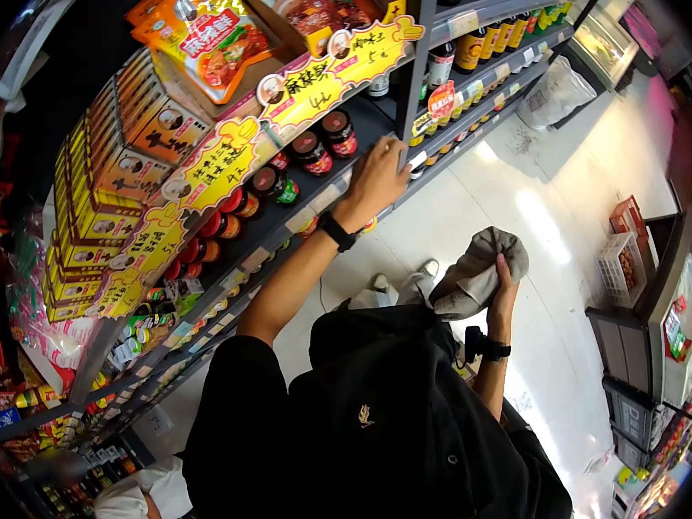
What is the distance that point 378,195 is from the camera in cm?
38.1

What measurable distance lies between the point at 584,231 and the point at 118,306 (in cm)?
221.7

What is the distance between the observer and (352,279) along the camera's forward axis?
1.464 m

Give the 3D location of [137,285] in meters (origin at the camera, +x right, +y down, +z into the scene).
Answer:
(-0.318, 0.040, 0.312)

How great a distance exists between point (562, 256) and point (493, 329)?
1.472 meters

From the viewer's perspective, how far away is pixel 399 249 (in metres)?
1.468

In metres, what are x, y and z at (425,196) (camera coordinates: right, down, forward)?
(0.441, -0.352, 1.409)

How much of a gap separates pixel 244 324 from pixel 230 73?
35.8 cm

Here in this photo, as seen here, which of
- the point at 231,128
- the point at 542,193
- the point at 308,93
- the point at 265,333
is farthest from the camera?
the point at 542,193

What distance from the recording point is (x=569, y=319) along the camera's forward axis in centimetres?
132.0

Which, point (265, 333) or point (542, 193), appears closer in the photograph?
point (265, 333)

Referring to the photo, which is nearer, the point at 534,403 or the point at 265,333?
the point at 265,333

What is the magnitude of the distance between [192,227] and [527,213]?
5.672 ft

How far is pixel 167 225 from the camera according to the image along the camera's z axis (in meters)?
0.280

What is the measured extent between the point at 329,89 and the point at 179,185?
208 mm

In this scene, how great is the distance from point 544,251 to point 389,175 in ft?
5.095

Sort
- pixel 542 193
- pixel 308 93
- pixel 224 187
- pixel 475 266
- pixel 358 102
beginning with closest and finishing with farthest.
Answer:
1. pixel 308 93
2. pixel 224 187
3. pixel 475 266
4. pixel 358 102
5. pixel 542 193

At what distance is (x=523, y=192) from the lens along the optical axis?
54.32 inches

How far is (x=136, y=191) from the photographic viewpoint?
0.702 ft

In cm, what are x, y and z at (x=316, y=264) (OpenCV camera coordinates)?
(-4.3, 0.8, 38.4)

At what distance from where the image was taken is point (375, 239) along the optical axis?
1.456 metres

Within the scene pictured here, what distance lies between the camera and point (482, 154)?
1428 mm
